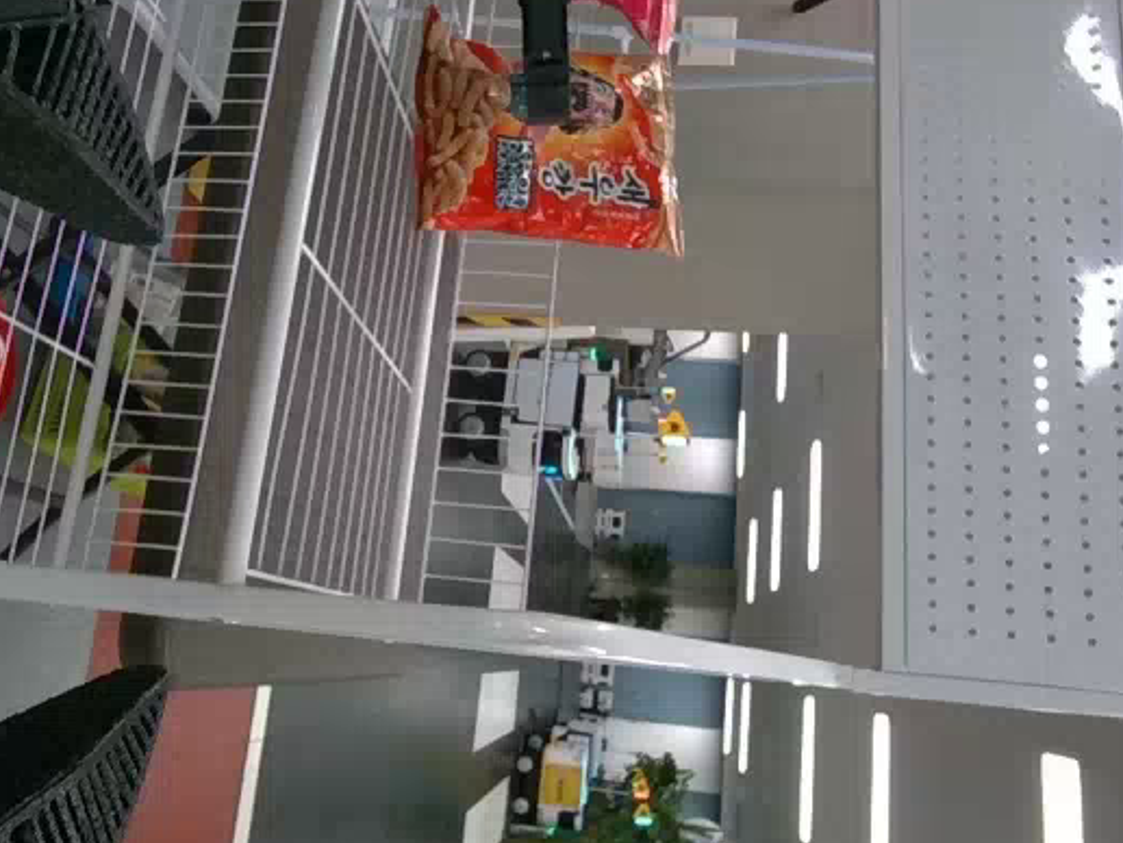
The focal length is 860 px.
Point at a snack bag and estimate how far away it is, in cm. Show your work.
Pixel: (591, 179)
Edge pixels: (419, 117), (672, 145)
Apparent size = sqrt((672 - 419)^2 + (145 - 117)^2) = 255 px
Real size ≈ 19.9 cm
Depth = focal length * real size / apparent size = 860 * 19.9 / 255 = 67.1 cm
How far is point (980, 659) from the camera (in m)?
0.561
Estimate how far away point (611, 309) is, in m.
2.447
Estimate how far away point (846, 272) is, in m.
2.059
